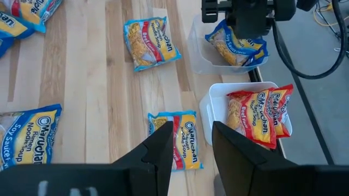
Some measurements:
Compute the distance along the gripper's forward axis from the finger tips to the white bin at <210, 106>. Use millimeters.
262 mm

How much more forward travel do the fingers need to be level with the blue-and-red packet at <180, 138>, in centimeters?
22.8 cm

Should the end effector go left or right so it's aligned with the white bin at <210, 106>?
right

